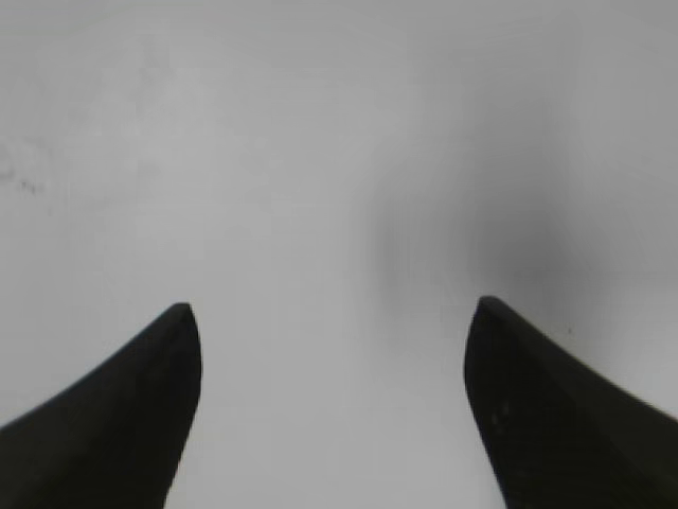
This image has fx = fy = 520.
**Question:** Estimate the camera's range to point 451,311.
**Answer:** About 33.8 cm.

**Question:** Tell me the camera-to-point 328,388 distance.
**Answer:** About 34.4 cm.

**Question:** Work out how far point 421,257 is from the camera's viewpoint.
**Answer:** About 33.0 cm.

